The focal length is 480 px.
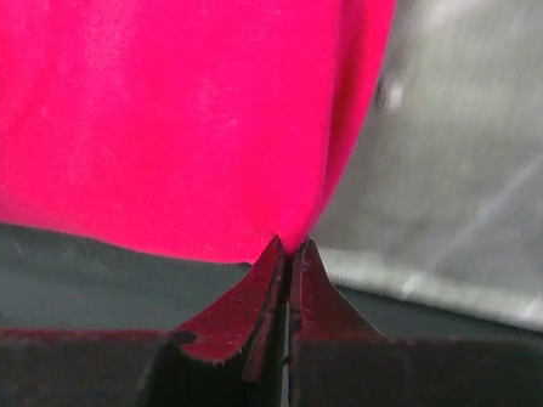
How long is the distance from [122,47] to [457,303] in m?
0.137

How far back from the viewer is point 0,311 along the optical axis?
23.5 cm

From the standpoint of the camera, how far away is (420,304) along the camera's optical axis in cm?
17.1

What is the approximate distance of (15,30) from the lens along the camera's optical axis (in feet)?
0.468

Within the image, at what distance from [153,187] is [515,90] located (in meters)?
0.109

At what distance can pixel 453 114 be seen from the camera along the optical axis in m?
0.130

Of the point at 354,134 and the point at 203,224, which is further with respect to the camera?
the point at 203,224

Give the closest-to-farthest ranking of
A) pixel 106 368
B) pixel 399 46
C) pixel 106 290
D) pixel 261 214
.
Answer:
pixel 106 368
pixel 399 46
pixel 261 214
pixel 106 290

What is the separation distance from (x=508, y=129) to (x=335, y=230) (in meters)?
0.064

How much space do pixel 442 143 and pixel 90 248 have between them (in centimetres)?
14.3

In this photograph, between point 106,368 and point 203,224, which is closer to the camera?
point 106,368

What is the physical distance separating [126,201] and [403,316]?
106mm

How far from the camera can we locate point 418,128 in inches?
5.31

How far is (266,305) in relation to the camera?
0.305 feet

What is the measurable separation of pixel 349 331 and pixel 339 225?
84mm

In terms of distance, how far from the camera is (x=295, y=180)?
0.447 ft

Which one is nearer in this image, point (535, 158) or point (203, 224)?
point (535, 158)

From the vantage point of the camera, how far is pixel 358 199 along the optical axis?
0.504ft

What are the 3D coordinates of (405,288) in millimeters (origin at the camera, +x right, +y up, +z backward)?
(48, -30, -168)

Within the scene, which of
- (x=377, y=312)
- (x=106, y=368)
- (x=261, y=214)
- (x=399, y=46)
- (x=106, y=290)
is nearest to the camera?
(x=106, y=368)

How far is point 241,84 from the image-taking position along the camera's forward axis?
13.1 cm

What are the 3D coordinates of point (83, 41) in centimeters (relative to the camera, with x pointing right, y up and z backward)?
(-5.3, 4.6, -13.9)

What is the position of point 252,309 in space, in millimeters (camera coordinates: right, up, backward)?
(-4, -20, -91)
